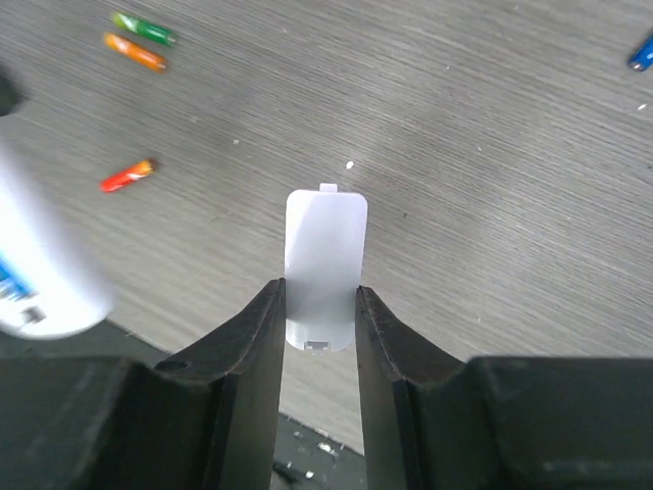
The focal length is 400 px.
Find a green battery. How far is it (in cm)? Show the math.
Position in the image: (164, 36)
Edges: (112, 16), (176, 40)
Apparent size = sqrt((176 - 112)**2 + (40 - 16)**2) = 68 px
True size ~ 4.6 cm
Depth = focal length * true size / apparent size = 400 * 4.6 / 68 = 27.1 cm
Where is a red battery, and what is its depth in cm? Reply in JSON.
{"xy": [137, 173], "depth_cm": 27.9}
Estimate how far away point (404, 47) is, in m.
0.244
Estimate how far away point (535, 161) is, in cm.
24.2
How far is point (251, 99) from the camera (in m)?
0.266
